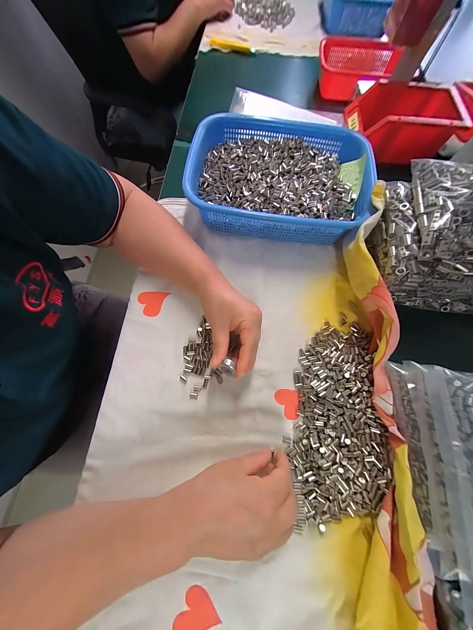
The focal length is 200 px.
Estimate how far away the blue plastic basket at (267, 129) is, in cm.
34.0
